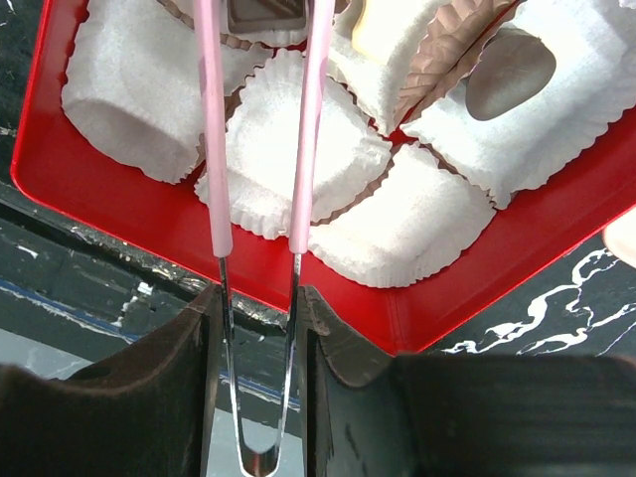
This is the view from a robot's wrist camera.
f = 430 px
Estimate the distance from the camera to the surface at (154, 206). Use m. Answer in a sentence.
The distance between the lens and the surface at (154, 206) is 0.194 m.

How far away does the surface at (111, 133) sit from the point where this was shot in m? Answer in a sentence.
The surface at (111, 133) has a depth from the camera of 0.197 m.

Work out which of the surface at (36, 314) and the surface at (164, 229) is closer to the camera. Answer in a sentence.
Comparing the surface at (36, 314) with the surface at (164, 229), the nearer to the camera is the surface at (164, 229).

